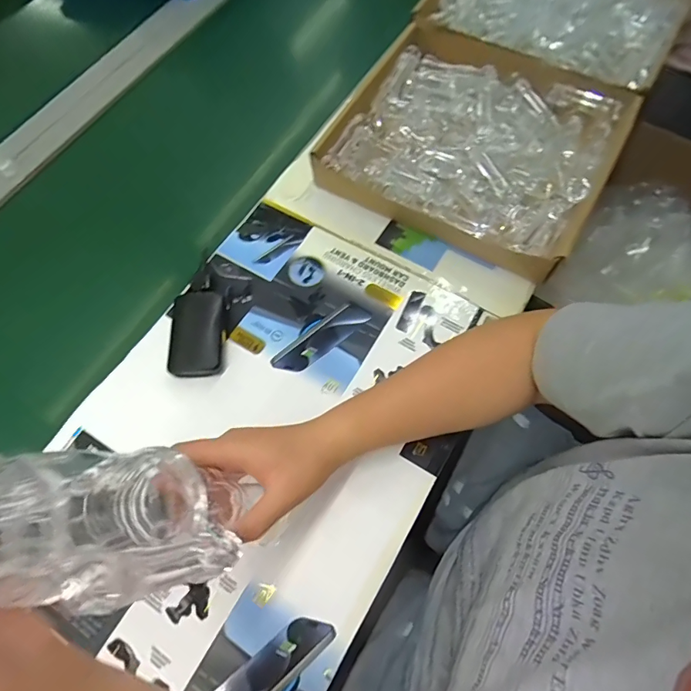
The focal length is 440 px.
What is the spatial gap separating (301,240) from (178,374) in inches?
8.15

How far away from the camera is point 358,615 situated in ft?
1.242

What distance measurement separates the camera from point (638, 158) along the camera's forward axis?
0.775m

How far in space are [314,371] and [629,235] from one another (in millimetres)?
553

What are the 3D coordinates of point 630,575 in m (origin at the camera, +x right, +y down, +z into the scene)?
(0.153, 0.123, 0.238)

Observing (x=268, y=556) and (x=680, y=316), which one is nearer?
(x=680, y=316)

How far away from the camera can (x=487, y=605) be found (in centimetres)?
31.9

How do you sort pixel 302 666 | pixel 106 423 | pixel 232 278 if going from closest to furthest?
pixel 302 666 → pixel 106 423 → pixel 232 278

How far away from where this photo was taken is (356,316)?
1.572 feet

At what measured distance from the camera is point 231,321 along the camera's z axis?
0.485 metres

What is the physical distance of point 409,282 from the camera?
497 millimetres

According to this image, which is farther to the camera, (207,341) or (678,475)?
(207,341)

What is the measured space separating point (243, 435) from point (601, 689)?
0.257 m

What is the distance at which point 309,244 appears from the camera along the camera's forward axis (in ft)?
1.706

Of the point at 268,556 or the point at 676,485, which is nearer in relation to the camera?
the point at 676,485

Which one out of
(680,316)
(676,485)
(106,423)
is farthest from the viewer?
(106,423)

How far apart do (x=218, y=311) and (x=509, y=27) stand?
53.6 centimetres

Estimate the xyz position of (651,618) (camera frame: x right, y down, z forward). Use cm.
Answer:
(14.9, 13.3, 21.7)

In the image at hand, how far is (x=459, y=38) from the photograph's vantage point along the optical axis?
0.577 meters

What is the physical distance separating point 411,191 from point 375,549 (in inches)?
14.61

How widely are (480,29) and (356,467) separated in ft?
1.921

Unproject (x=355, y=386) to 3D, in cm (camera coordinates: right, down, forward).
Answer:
(1.0, 4.2, 45.3)

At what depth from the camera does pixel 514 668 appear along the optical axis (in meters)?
0.272
